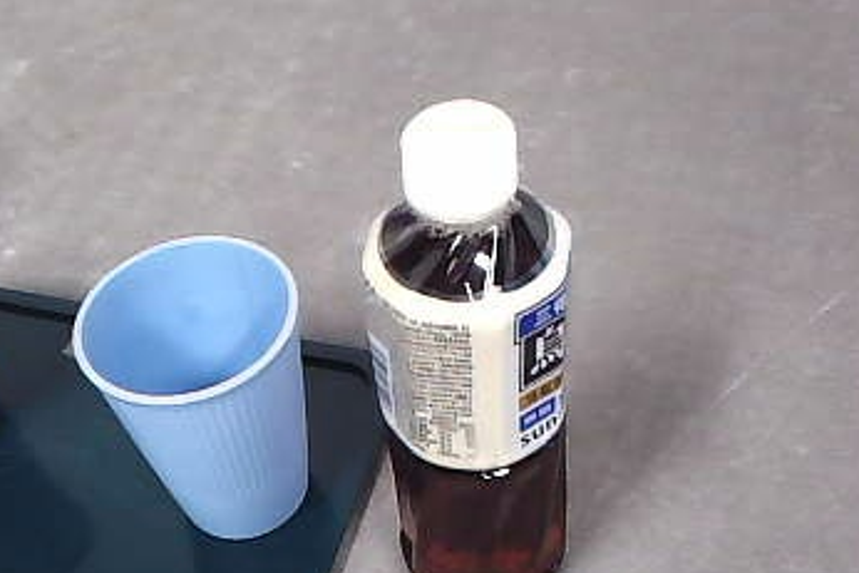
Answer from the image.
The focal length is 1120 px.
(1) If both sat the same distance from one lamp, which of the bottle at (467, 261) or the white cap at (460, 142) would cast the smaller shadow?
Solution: the white cap
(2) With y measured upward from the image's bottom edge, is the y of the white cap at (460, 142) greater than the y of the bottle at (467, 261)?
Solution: yes
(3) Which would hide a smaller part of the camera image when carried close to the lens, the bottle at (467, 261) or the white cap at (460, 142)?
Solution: the white cap
